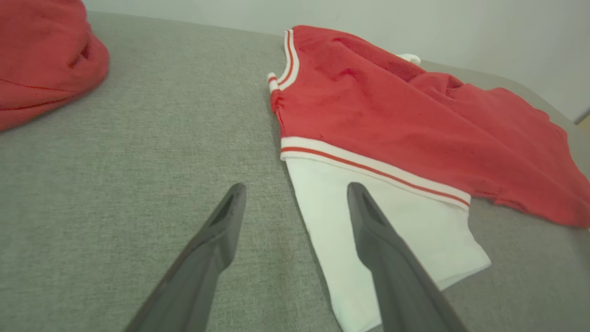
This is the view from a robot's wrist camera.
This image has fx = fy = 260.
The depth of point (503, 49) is 72 centimetres.
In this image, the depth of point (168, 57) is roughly 26 centimetres.
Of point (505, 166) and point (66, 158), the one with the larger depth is point (505, 166).
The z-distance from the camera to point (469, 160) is 24 centimetres.
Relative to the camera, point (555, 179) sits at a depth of 25 centimetres.
